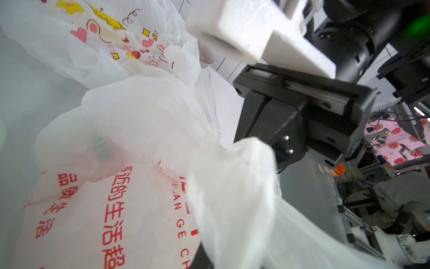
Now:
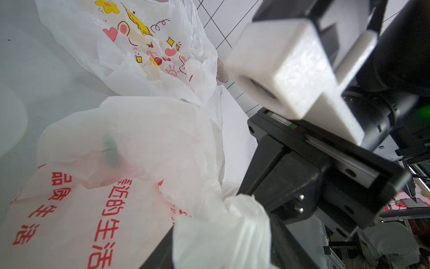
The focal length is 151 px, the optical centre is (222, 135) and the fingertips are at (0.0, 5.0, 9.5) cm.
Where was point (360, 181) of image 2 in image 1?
[335, 110]
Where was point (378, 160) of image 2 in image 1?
[346, 86]
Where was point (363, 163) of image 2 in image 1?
[335, 94]
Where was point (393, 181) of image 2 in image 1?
[360, 101]
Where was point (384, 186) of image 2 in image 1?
[352, 108]
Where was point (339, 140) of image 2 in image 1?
[312, 77]
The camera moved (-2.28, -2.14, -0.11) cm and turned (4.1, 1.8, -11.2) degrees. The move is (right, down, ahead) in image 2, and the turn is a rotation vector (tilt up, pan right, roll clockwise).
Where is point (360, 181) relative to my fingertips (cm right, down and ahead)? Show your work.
Same point in image 1: (335, 110)
Lens distortion: small, but non-square pixels can throw off triangulation
Estimated depth: about 9.2 cm
Right of the camera: about 8.4 cm
Down from the camera: about 2.6 cm
Offset = (right, down, depth) - fingertips = (8.4, 2.6, 9.2) - (0.0, 5.0, 9.5) = (8.4, -2.4, -0.3) cm
Would the fingertips close on that exact spot? no
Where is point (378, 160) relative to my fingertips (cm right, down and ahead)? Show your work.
Same point in image 1: (346, 86)
Lens distortion: small, but non-square pixels can throw off triangulation
Estimated depth: about 8.6 cm
Right of the camera = (x - centre x) * depth / focal length = (378 - 222) * 8.6 / 151 = 8.9 cm
Down from the camera = (y - centre y) * depth / focal length = (160 - 135) * 8.6 / 151 = 1.4 cm
Offset = (right, down, depth) - fingertips = (8.9, 1.4, 8.6) - (0.0, 5.0, 9.5) = (8.9, -3.6, -0.9) cm
Would the fingertips close on that exact spot? no
